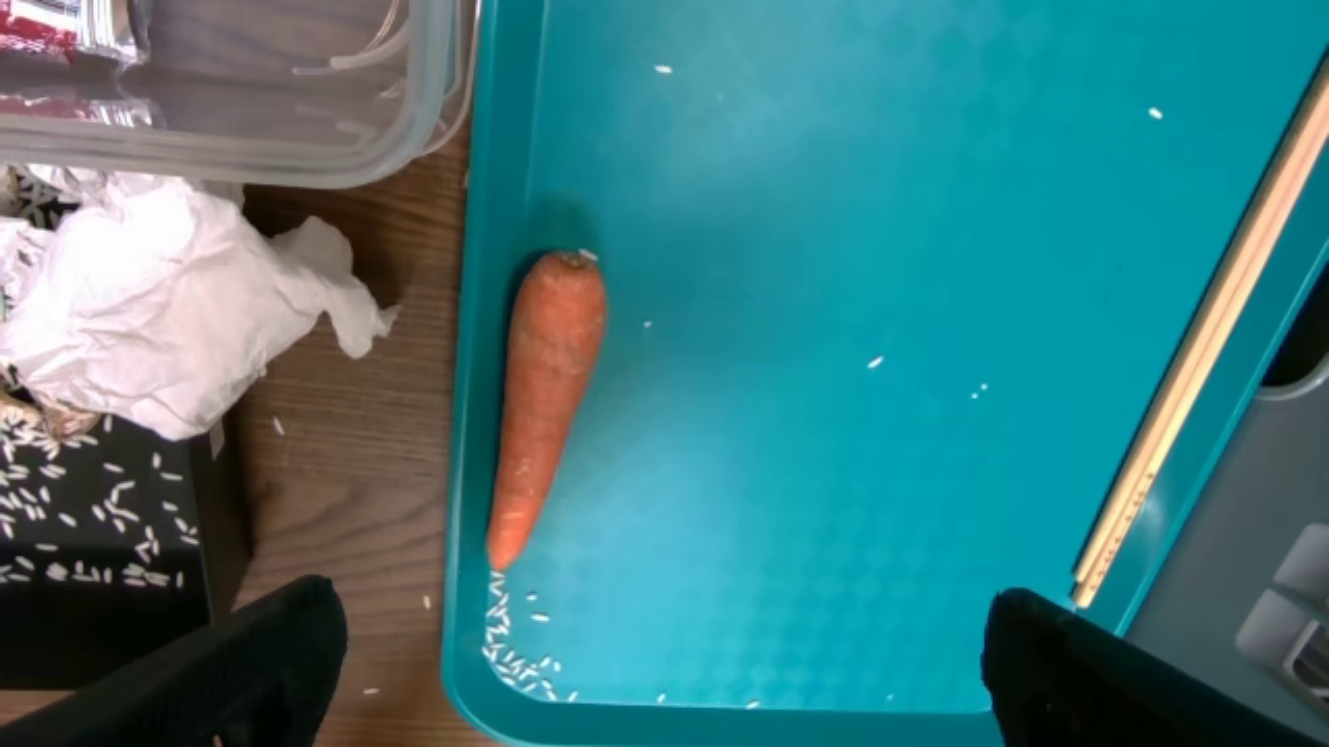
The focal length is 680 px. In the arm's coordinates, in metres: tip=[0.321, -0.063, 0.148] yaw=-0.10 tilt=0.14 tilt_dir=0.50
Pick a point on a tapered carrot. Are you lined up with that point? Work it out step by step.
Tapered carrot: at (561, 310)
Spot straight below the gripper: (612, 310)
Offset right in the image ≈ -0.017 m
Offset up in the image ≈ 0.008 m
Image right, in the arm's axes = (cos(yaw), sin(yaw)) = (cos(-0.10), sin(-0.10)) = (0.995, -0.100)
Image up, in the arm's axes = (-sin(yaw), cos(yaw)) = (0.100, 0.995)
Move = offset right × image right + offset up × image up = -0.017 × (0.995, -0.100) + 0.008 × (0.100, 0.995) = (-0.016, 0.010) m
New position = tip + move = (0.321, -0.063) + (-0.016, 0.010) = (0.305, -0.053) m
Distance to move = √((-0.016)² + 0.010²) = 0.019 m
Lined up (within 0.02 m)? 0.019 < 0.02, so yes
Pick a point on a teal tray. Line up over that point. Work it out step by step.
Teal tray: at (902, 198)
Spot straight below the gripper: (612, 310)
Offset right in the image ≈ 0.100 m
Offset up in the image ≈ 0.039 m
Image right, in the arm's axes = (cos(yaw), sin(yaw)) = (cos(-0.10), sin(-0.10)) = (0.995, -0.100)
Image up, in the arm's axes = (-sin(yaw), cos(yaw)) = (0.100, 0.995)
Move = offset right × image right + offset up × image up = 0.100 × (0.995, -0.100) + 0.039 × (0.100, 0.995) = (0.103, 0.029) m
New position = tip + move = (0.321, -0.063) + (0.103, 0.029) = (0.424, -0.034) m
Distance to move = √(0.103² + 0.029²) = 0.107 m
Lined up to begin with (within 0.02 m)? 0.107 ≥ 0.02, so no
